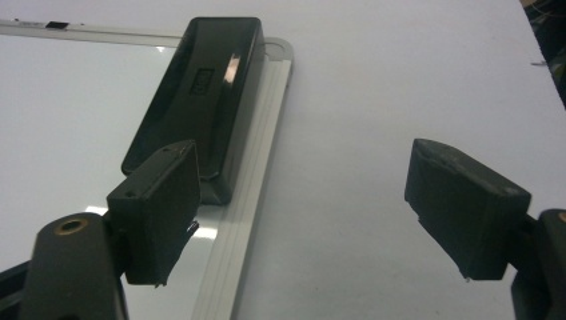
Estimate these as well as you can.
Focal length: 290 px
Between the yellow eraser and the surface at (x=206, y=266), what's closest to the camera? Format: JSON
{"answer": null}
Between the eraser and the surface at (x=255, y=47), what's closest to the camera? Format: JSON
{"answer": "eraser"}
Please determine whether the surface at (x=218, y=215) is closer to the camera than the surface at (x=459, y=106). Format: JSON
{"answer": true}
